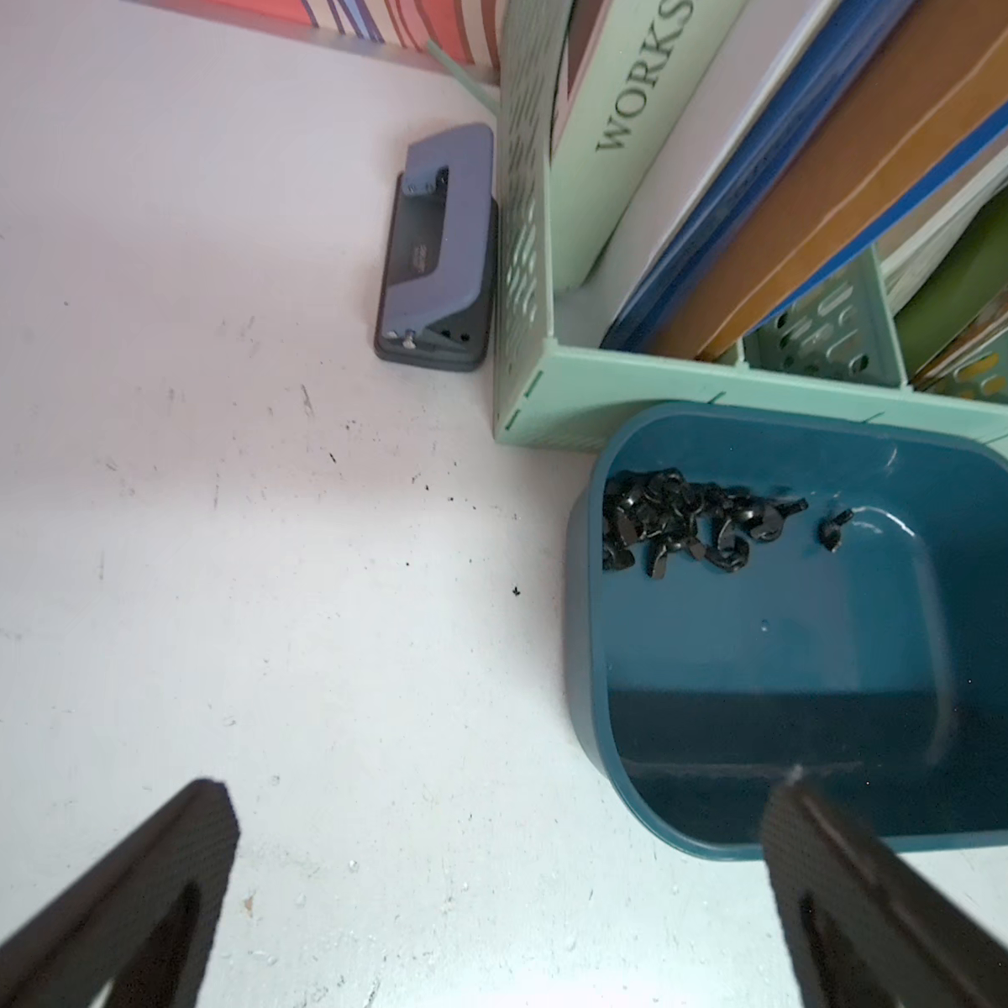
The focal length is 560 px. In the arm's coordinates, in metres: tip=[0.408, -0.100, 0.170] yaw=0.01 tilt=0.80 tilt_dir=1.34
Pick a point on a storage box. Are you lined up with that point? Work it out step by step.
Storage box: at (883, 524)
Spot straight below the gripper: (411, 735)
Error right in the picture ≈ 0.265 m
Error up in the picture ≈ 0.100 m
Picture right, in the arm's axes = (cos(yaw), sin(yaw)) = (cos(0.01), sin(0.01)) = (1.000, 0.010)
Picture up, in the arm's axes = (-sin(yaw), cos(yaw)) = (-0.010, 1.000)
Move = error right × picture right + error up × picture up = 0.265 × (1.000, 0.010) + 0.100 × (-0.010, 1.000) = (0.264, 0.103) m
Goal = tip + move = (0.408, -0.100) + (0.264, 0.103) = (0.672, 0.003) m
Length of the move = √(0.264² + 0.103²) = 0.283 m
Lined up (within 0.02 m)? 0.283 ≥ 0.02, so no
